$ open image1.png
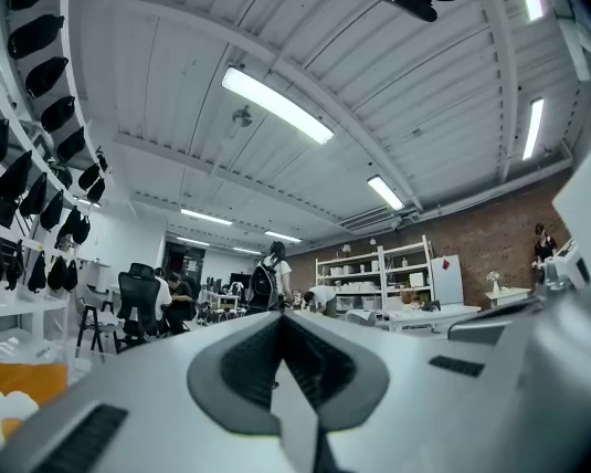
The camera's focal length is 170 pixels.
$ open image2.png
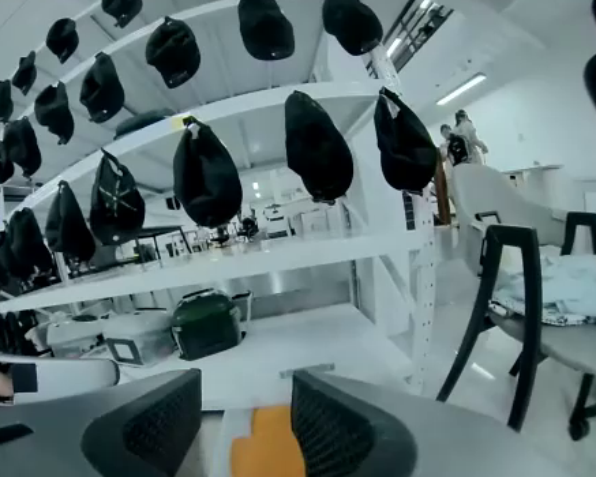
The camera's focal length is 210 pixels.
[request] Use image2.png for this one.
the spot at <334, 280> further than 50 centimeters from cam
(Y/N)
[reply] Y.
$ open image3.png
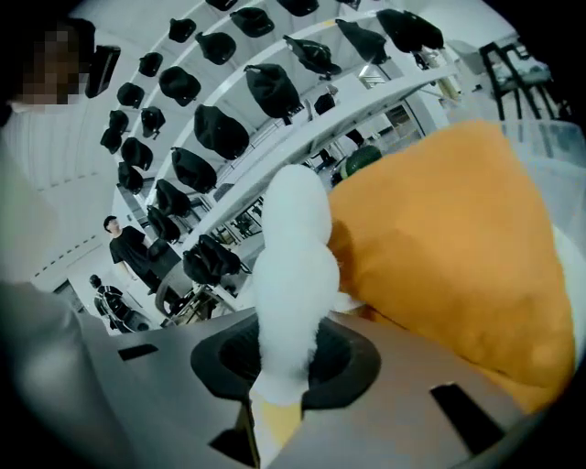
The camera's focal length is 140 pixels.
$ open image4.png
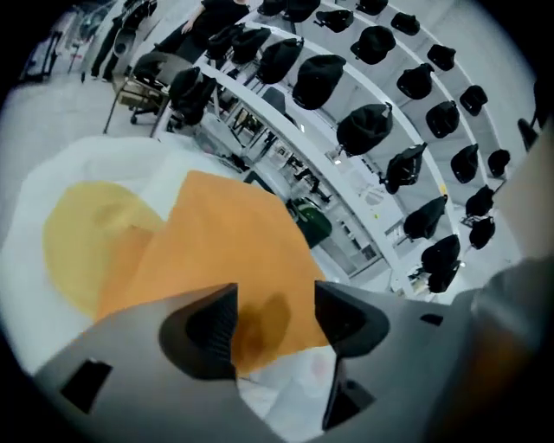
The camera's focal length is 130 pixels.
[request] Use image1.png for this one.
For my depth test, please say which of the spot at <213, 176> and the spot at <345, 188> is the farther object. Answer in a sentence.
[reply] That's the spot at <345, 188>.
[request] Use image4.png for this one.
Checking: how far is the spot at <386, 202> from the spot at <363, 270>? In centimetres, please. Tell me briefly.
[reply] ~273 centimeters
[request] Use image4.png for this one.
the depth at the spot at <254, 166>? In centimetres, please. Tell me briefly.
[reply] 73 centimeters or so.
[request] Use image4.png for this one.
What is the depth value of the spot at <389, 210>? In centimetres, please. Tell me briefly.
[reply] Approximately 269 centimeters.
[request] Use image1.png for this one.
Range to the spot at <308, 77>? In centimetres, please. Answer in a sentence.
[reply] The spot at <308, 77> sits about 120 centimeters away.
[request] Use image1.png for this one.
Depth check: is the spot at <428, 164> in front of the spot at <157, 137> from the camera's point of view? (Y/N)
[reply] N.
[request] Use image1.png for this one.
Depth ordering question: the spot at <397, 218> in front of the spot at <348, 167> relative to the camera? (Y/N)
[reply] N.
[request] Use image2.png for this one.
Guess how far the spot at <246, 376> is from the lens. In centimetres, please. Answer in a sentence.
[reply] I'd say 61 centimeters.
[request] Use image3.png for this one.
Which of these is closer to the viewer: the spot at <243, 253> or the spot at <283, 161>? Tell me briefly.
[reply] Looks like the spot at <283, 161>.
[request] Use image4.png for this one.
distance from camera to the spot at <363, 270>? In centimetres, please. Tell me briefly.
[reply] About 113 centimeters from the camera.
